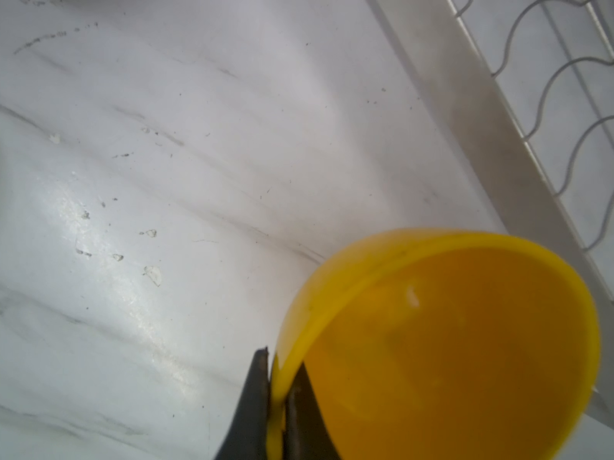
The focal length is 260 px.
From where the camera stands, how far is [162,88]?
0.476 ft

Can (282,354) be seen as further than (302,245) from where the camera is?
No

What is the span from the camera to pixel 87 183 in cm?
13.7

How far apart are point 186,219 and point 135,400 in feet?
0.362

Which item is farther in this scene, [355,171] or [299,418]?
[355,171]

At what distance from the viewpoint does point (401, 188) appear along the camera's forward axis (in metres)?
0.192

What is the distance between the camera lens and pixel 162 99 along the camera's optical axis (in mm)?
146

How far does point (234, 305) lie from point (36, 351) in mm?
118

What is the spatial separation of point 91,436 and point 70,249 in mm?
108

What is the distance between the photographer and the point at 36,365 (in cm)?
13.6

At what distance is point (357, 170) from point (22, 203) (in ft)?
0.682

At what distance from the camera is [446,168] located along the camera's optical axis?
7.88 inches

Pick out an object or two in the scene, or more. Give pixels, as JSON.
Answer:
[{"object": "orange-yellow bowl", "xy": [453, 338]}]

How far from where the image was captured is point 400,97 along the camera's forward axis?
0.187m

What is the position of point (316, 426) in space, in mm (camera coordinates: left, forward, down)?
(-2, 64, 43)

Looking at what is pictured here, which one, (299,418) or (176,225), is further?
(176,225)

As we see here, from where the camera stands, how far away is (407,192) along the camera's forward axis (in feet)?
0.634

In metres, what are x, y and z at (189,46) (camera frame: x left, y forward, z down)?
(0.074, 0.148, -0.108)
